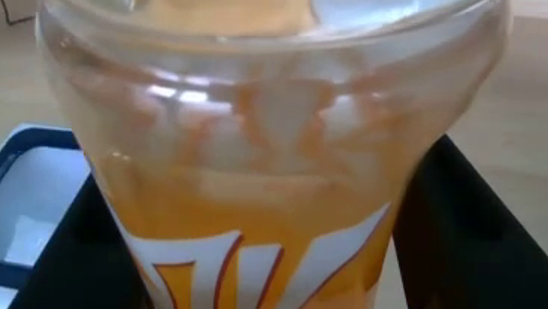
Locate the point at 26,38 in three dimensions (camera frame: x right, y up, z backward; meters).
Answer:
(-0.269, 0.126, -0.503)

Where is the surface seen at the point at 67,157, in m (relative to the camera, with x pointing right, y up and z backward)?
(-0.111, -0.002, -0.256)

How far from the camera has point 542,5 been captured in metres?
0.47

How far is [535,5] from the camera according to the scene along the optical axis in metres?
0.47

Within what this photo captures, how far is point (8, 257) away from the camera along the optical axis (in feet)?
0.72

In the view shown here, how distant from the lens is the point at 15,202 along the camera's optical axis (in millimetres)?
239

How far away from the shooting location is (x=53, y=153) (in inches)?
10.19

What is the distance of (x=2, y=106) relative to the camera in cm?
41.0

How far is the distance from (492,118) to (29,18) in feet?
1.61

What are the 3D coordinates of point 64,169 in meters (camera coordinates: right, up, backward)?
(-0.110, -0.008, -0.251)

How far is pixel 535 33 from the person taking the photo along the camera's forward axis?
0.45 meters

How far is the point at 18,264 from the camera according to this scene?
215mm

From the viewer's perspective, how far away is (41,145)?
26.3 cm
